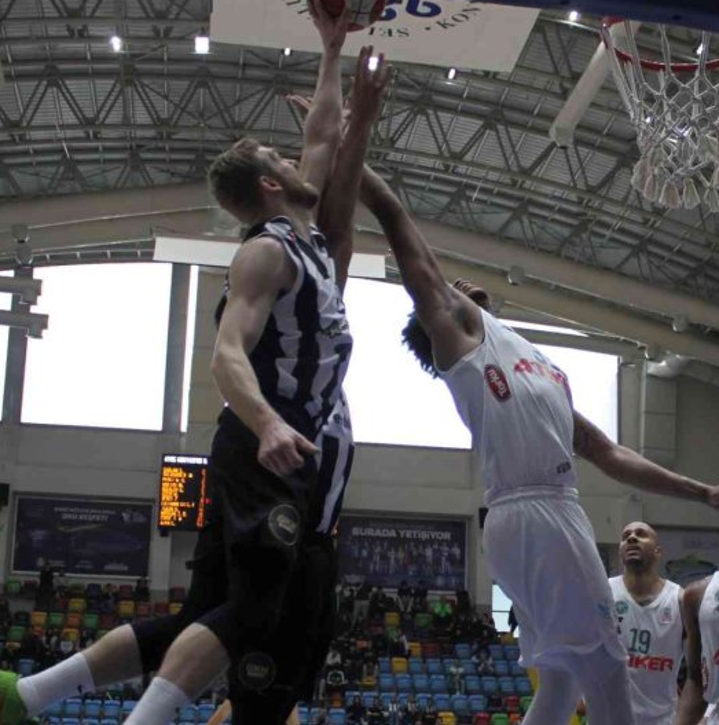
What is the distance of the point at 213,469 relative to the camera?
11.0 feet

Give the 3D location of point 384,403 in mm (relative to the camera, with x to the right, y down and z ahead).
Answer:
(623, 1034, 33097)

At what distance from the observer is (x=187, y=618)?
131 inches

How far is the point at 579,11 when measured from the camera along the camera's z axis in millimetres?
4677

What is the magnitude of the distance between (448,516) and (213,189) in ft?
96.9

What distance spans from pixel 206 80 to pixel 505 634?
14580 mm

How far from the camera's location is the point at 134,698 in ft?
83.1

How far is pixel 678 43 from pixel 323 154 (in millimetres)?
15424

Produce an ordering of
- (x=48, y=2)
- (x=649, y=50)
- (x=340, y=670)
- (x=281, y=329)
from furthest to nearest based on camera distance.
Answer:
(x=340, y=670), (x=48, y=2), (x=649, y=50), (x=281, y=329)

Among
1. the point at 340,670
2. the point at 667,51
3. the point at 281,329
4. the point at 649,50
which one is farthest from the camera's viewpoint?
the point at 340,670

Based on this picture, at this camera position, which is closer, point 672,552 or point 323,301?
point 323,301

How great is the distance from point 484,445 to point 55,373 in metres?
30.0

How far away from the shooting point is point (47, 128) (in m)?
26.8

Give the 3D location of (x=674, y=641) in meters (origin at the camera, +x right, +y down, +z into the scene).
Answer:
(1.43, 1.27, 5.88)

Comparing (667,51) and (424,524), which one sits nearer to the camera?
(667,51)

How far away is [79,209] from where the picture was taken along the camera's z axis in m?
27.6

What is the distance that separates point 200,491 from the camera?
24933 millimetres

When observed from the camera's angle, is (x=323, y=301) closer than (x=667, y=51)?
Yes

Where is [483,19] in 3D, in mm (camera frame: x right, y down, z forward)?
(1194, -3266, 12891)

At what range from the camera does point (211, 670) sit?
309 cm

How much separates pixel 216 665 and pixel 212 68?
23831 millimetres

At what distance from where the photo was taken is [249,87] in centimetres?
2715

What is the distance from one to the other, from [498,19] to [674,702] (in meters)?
8.54
